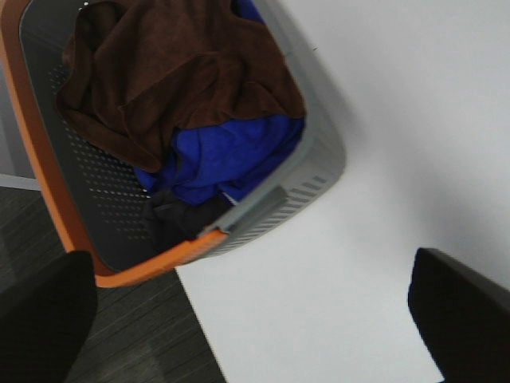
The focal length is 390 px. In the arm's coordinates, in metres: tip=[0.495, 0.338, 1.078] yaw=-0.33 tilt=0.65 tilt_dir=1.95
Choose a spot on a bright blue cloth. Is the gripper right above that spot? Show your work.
Bright blue cloth: at (230, 155)
Going straight down, the gripper lands at: (386, 238)
Offset right in the image ≈ -0.152 m
Offset up in the image ≈ 0.088 m
Image right, in the arm's axes = (cos(yaw), sin(yaw)) = (cos(-0.33), sin(-0.33)) = (0.946, -0.324)
Image up, in the arm's axes = (-sin(yaw), cos(yaw)) = (0.324, 0.946)
Move = offset right × image right + offset up × image up = -0.152 × (0.946, -0.324) + 0.088 × (0.324, 0.946) = (-0.115, 0.132) m
New position = tip + move = (0.495, 0.338) + (-0.115, 0.132) = (0.380, 0.470) m
Length of the move = √((-0.115)² + 0.132²) = 0.175 m
Lined up (within 0.02 m)? 0.175 ≥ 0.02, so no
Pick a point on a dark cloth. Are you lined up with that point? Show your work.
Dark cloth: at (171, 212)
Going straight down, the gripper lands at: (386, 238)
Offset right in the image ≈ -0.229 m
Offset up in the image ≈ 0.024 m
Image right, in the arm's axes = (cos(yaw), sin(yaw)) = (cos(-0.33), sin(-0.33)) = (0.946, -0.324)
Image up, in the arm's axes = (-sin(yaw), cos(yaw)) = (0.324, 0.946)
Move = offset right × image right + offset up × image up = -0.229 × (0.946, -0.324) + 0.024 × (0.324, 0.946) = (-0.209, 0.097) m
New position = tip + move = (0.495, 0.338) + (-0.209, 0.097) = (0.286, 0.435) m
Length of the move = √((-0.209)² + 0.097²) = 0.230 m
Lined up (within 0.02 m)? 0.230 ≥ 0.02, so no
